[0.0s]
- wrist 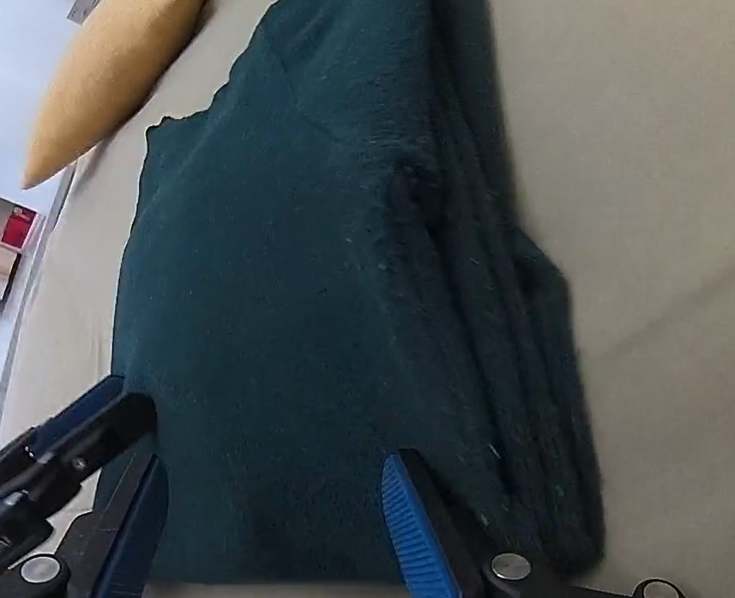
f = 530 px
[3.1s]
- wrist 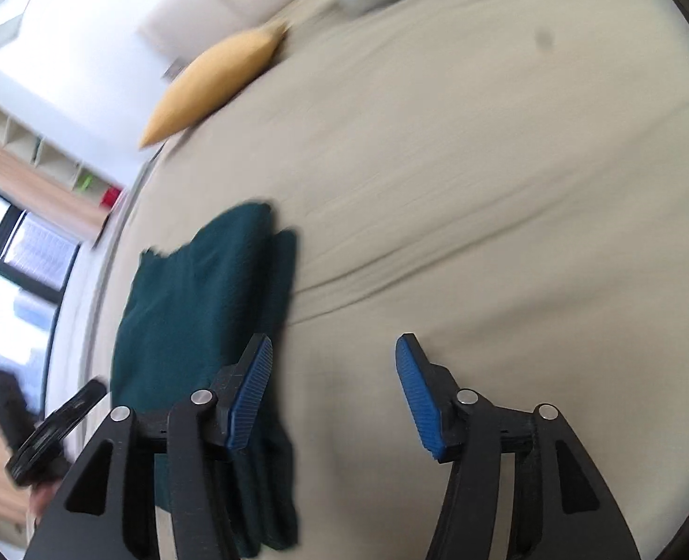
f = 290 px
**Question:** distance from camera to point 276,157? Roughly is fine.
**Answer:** 0.28 meters.

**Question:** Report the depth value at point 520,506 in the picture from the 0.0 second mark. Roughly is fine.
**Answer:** 0.10 meters.

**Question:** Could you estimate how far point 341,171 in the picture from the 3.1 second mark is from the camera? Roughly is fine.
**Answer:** 0.22 meters.

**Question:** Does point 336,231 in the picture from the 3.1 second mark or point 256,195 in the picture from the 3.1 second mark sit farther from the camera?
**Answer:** Point 256,195 in the picture from the 3.1 second mark.

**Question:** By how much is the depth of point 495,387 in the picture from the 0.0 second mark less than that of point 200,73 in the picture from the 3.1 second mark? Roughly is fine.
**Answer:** 0.34 meters.

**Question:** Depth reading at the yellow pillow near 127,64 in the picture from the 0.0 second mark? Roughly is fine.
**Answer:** 0.58 meters.

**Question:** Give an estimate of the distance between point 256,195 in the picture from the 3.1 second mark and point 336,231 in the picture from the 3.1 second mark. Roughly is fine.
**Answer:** 0.12 meters.

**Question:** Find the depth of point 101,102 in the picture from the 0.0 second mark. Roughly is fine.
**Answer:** 0.60 meters.

